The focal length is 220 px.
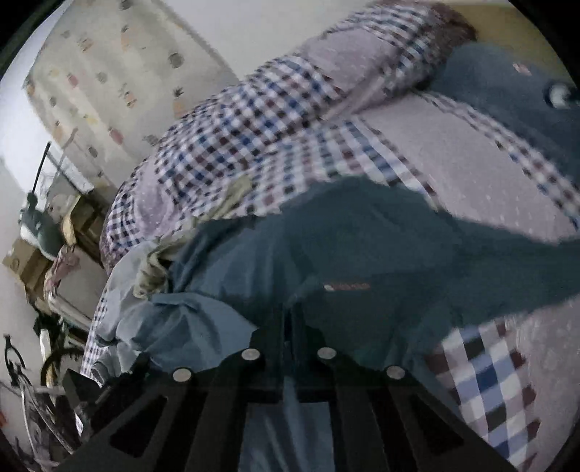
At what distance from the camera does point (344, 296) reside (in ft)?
0.828

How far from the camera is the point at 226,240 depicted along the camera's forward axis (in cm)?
40.1

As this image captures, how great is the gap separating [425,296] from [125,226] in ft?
3.333

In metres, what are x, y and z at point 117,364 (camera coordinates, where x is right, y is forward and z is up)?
(-0.389, 0.356, -0.259)

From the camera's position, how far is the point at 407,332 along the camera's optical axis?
0.204 metres

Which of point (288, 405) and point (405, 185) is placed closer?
point (288, 405)

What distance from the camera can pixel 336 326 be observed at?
236 mm

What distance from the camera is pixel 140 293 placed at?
40.5cm

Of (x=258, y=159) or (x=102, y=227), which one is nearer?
(x=258, y=159)

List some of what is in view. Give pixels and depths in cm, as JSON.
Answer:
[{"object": "blue garment", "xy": [363, 247], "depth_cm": 27.6}, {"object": "light blue cloth", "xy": [189, 327], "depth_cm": 29.4}, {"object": "checked quilt", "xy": [254, 120], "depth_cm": 57.4}]

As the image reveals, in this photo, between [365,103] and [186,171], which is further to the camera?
[186,171]

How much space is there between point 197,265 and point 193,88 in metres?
0.969

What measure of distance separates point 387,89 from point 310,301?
0.651 m

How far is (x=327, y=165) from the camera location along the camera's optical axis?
1.533 feet

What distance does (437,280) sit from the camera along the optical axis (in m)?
0.220

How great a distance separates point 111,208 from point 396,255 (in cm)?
114.3

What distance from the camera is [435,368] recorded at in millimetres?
176

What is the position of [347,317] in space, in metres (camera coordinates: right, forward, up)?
(0.069, 0.238, -0.073)
